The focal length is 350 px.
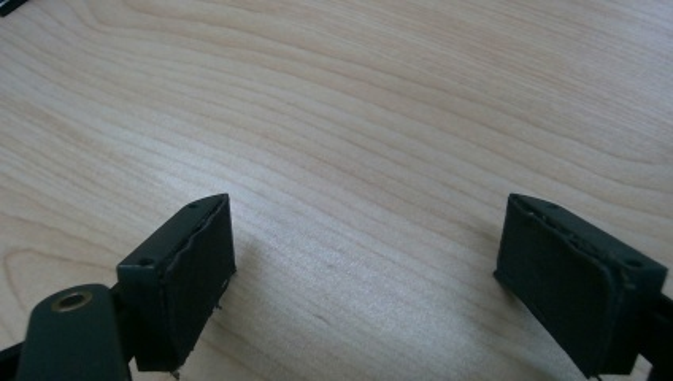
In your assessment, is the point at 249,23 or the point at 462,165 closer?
the point at 462,165

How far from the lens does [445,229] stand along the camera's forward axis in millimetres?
107

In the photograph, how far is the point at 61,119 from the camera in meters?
0.129

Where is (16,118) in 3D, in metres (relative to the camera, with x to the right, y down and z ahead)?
(-0.121, -0.027, 0.130)

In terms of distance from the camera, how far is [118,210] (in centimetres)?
11.2

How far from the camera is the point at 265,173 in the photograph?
0.117m

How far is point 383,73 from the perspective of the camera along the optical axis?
0.136 meters

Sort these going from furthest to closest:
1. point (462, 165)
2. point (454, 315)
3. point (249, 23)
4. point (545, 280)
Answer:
point (249, 23) > point (462, 165) > point (454, 315) > point (545, 280)

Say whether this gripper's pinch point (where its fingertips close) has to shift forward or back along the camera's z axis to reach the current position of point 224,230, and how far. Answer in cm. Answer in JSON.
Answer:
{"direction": "back", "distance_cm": 2.9}

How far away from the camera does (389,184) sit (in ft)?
0.376

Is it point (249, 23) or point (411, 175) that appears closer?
point (411, 175)

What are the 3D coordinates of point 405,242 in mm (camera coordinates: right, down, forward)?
(21, 16, 106)

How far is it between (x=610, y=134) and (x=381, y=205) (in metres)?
0.087

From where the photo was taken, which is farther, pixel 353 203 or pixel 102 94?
pixel 102 94

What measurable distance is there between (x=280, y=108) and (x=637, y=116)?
131 millimetres

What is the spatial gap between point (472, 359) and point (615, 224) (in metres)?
0.064

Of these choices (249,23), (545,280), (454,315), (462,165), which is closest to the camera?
(545,280)

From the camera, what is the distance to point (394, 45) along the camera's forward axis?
14.2 cm

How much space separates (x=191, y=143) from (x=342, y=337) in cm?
8.3

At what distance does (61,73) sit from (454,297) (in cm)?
17.1

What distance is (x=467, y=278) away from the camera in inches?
3.97

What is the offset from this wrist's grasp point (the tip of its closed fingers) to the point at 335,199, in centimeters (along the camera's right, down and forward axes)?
(-0.9, -0.4, 0.0)

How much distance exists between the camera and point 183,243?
0.067 metres

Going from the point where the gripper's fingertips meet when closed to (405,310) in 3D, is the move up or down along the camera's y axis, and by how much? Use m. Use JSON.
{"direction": "down", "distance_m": 0.028}

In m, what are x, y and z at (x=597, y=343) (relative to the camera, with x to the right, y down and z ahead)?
(0.047, 0.028, 0.062)

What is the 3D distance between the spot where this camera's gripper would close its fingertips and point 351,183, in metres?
0.010

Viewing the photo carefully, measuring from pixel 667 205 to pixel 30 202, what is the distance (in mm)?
208
